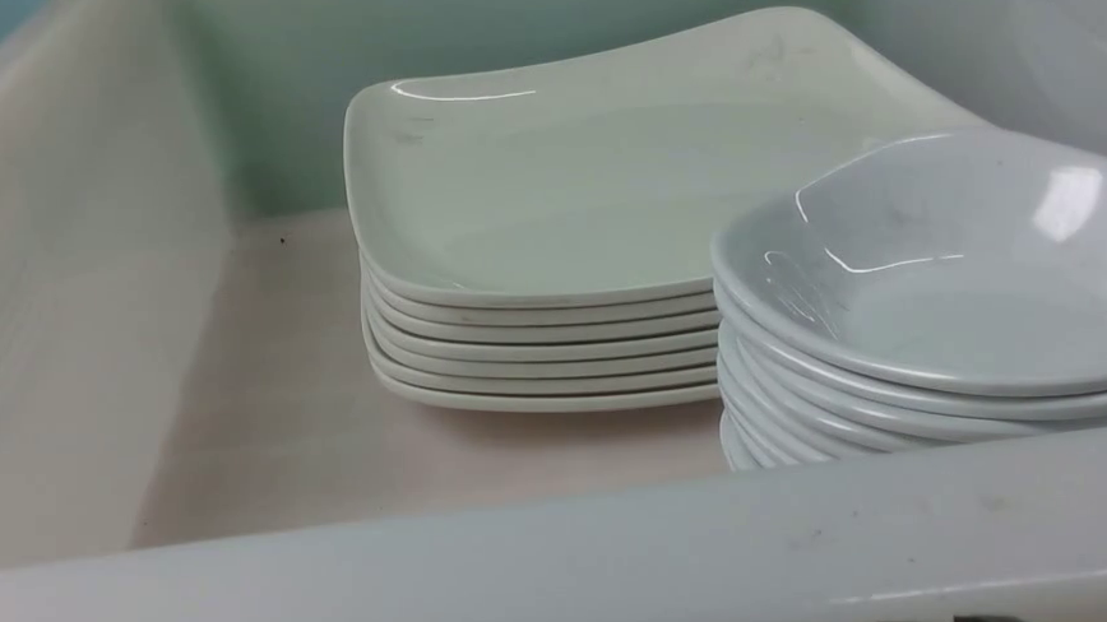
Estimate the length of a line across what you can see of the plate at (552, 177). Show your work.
True size ≈ 23.1 cm
Opposite edges: (353, 224), (959, 107)
Size in pixels = sqrt((959 - 353)^2 + (224 - 107)^2) = 617 px
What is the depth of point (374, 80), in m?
0.581
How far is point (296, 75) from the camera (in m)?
0.576
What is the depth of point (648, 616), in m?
0.130
